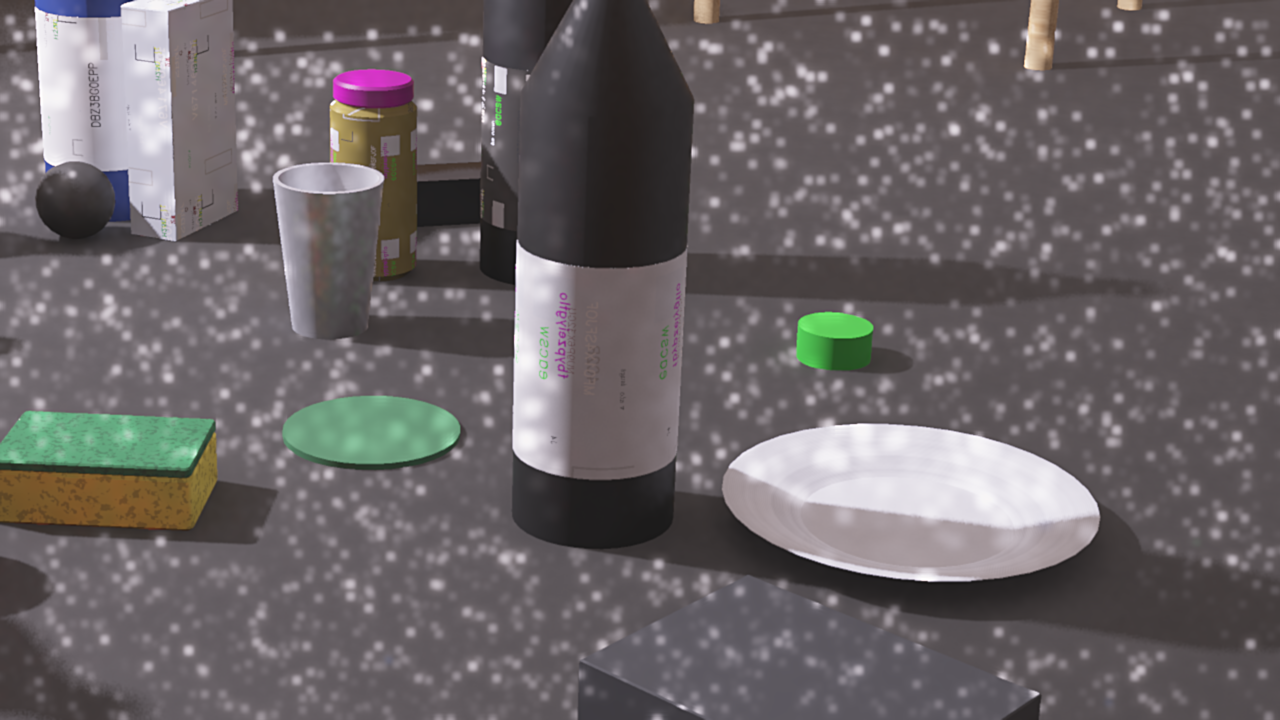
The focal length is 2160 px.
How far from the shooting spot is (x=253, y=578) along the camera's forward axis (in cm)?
108.8

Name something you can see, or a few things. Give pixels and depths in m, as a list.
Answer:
- cup (329, 245): 1.383 m
- sponge (107, 470): 1.123 m

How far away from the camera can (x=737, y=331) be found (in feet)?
4.786

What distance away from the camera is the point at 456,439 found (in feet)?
4.121

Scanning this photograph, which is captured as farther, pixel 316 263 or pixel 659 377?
pixel 316 263

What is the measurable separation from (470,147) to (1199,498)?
2.732 ft

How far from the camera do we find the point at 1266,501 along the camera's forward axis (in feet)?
4.031

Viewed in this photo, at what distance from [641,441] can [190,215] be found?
605 millimetres

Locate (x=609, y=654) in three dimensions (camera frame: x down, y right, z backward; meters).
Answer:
(0.130, -0.014, -0.959)

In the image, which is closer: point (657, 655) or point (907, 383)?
point (657, 655)

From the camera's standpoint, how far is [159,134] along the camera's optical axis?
1.566 meters

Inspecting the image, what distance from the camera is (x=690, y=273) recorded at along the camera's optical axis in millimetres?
1571

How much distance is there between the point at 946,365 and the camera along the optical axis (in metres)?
1.414

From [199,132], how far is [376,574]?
602mm

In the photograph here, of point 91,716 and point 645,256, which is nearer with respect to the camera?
point 91,716

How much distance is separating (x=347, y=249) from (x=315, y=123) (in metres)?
0.562

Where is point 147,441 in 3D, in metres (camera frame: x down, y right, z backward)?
(0.043, -0.262, -1.153)

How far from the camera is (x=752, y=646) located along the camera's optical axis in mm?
971
